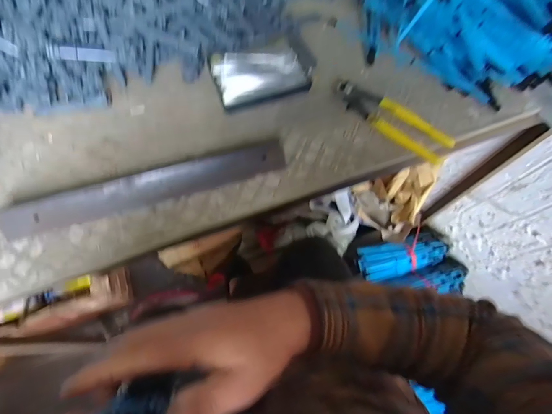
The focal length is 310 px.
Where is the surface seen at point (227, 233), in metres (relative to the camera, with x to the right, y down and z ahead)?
(-0.157, 0.086, 1.009)

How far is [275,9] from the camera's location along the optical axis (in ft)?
1.549

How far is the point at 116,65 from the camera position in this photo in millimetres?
416

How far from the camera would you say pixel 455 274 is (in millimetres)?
893

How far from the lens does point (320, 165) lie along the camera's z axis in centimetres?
38.8

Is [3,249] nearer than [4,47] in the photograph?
Yes

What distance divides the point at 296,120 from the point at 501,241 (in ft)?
2.268

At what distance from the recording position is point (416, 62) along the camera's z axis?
43.5 centimetres

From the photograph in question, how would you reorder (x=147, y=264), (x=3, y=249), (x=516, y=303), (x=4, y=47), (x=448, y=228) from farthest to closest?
(x=147, y=264) > (x=448, y=228) > (x=516, y=303) > (x=4, y=47) > (x=3, y=249)

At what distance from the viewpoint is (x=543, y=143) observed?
0.587 m

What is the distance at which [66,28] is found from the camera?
0.399m

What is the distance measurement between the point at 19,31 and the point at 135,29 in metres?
0.136

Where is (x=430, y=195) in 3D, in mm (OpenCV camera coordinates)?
(499, -36, 991)

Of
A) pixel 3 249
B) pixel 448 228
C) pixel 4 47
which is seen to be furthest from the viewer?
pixel 448 228

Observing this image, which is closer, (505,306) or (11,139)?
(11,139)

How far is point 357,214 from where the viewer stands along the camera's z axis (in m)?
0.940

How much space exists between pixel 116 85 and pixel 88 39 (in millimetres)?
70

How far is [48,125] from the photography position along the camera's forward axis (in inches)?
15.57

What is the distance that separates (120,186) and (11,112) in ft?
0.661

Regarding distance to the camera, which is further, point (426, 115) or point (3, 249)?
point (426, 115)

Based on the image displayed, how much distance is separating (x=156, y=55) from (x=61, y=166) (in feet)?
0.644

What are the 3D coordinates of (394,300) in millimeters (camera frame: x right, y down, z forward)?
(101, 80, 263)

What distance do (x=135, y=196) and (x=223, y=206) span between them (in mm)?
99
